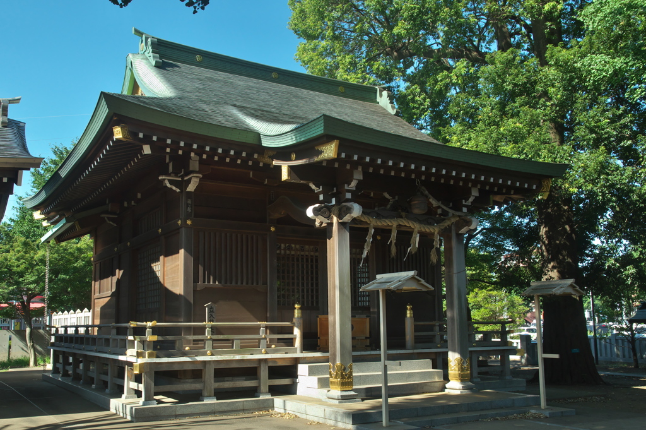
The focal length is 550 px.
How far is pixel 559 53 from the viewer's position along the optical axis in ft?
52.5

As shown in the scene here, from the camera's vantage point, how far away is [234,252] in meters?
11.6

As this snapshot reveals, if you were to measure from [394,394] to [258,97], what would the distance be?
27.6 feet

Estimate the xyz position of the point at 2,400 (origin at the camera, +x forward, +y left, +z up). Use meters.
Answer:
(12.06, 7.06, -4.07)

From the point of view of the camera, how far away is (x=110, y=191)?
13664 mm

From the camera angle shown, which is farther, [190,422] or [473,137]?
[473,137]

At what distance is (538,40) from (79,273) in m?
23.6

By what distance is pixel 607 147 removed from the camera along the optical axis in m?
15.5

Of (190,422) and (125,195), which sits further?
(125,195)

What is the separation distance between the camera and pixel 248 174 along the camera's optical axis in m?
11.9

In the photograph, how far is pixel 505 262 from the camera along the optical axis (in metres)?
19.5

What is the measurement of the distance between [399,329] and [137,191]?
7.35 metres

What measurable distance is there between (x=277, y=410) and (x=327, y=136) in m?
5.03

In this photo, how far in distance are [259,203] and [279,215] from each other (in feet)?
1.90

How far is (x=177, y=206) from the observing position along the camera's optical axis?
11.4 meters

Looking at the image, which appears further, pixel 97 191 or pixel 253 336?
pixel 97 191

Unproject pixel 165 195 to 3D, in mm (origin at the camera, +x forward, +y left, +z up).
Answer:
(11984, 3439, 427)

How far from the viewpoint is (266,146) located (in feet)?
32.8

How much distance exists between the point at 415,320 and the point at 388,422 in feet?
20.5

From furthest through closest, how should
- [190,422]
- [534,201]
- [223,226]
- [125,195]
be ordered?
[534,201]
[125,195]
[223,226]
[190,422]

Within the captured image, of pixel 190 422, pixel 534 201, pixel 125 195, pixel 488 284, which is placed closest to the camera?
pixel 190 422

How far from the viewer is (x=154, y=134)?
9234 millimetres

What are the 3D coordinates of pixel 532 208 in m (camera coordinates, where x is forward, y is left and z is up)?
(18.33, -6.99, 0.23)
